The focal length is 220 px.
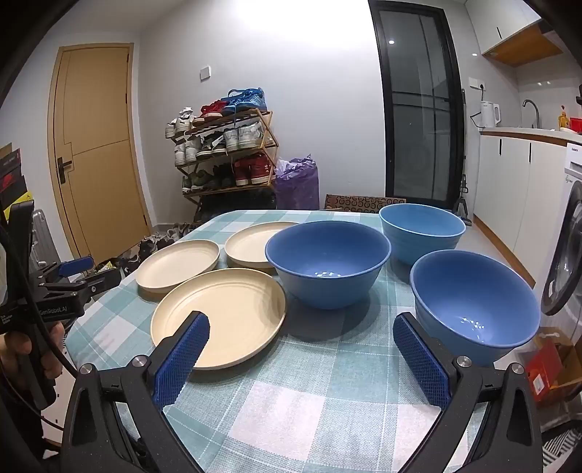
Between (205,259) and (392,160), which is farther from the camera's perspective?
(392,160)

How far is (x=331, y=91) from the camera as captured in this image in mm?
1034

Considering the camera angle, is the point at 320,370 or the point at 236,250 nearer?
the point at 320,370

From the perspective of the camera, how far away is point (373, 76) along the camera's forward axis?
92.4cm

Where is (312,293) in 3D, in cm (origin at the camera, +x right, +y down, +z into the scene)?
(1.2, 4.7, 25.0)

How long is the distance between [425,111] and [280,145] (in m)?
1.292

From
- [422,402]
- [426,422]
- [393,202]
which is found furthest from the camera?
[393,202]

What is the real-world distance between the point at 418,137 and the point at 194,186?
70.77 inches

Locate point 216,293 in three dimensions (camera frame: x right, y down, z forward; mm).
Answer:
(-137, 66, 335)

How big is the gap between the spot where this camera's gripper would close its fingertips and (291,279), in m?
0.118

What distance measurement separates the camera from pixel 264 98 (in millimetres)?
1099

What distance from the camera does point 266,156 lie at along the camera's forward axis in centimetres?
116.1

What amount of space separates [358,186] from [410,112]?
0.979 meters

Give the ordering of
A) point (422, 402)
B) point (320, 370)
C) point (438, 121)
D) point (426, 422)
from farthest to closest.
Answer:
point (438, 121), point (320, 370), point (422, 402), point (426, 422)

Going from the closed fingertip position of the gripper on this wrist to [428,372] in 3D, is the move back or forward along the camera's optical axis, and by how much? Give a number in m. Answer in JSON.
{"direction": "back", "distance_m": 0.062}

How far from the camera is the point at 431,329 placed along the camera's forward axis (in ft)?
0.549

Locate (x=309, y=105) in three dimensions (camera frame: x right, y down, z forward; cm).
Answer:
(4.3, -86.4, 111.2)

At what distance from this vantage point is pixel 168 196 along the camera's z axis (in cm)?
180.0

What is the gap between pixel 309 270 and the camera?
35.9 centimetres

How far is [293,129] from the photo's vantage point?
121.4 cm

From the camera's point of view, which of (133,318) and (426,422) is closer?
(426,422)

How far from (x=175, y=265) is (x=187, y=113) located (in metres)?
1.198

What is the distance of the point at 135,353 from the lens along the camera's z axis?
225 millimetres

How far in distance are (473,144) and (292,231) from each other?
2014 millimetres

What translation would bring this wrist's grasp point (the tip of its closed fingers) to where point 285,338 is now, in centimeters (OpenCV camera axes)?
(-2.1, 7.0, 13.1)

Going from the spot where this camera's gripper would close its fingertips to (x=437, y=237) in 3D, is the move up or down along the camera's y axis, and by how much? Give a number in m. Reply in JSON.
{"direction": "up", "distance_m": 0.058}

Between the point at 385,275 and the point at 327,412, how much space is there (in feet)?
0.822
